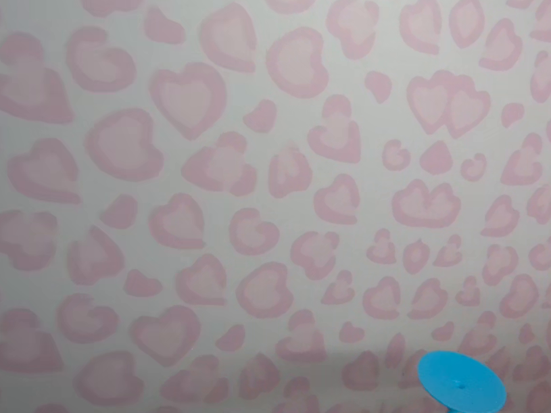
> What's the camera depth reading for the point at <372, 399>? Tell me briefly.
67.2 centimetres.
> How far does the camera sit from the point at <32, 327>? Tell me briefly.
Maybe 58.3 centimetres.
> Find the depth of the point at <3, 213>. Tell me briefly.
It's 54.0 centimetres away.
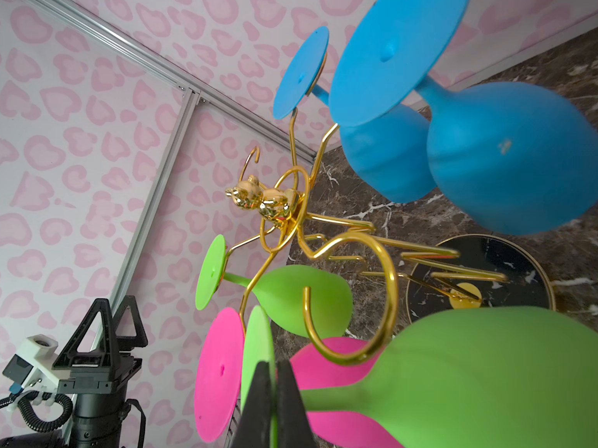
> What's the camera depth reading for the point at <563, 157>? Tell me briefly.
16.2 centimetres.
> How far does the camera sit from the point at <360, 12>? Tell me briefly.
Maybe 43.5 centimetres.
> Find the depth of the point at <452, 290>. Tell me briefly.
It's 35.3 centimetres away.
